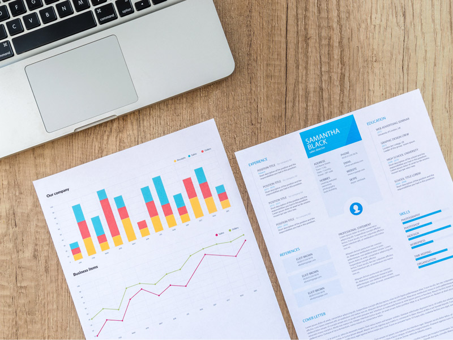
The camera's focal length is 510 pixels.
Prompt: Length of the blue header banner in cm?
Response: 6.2 centimeters

Prompt: Figure out the length of the laptop key at (x=54, y=32). Measure in cm.
Response: 8.8 centimeters

Prompt: Say how far the stacked bar chart at (x=151, y=211) is from the laptop key at (x=54, y=32). Measure in cm.
Response: 21.4 centimeters

Prompt: What would the stacked bar chart at (x=151, y=211) measure tip to tip in cm?
Response: 17.8 centimeters

Prompt: how long is the green line graph at (x=163, y=276) actually, not in the image
Measure in cm.
Response: 19.3 centimeters

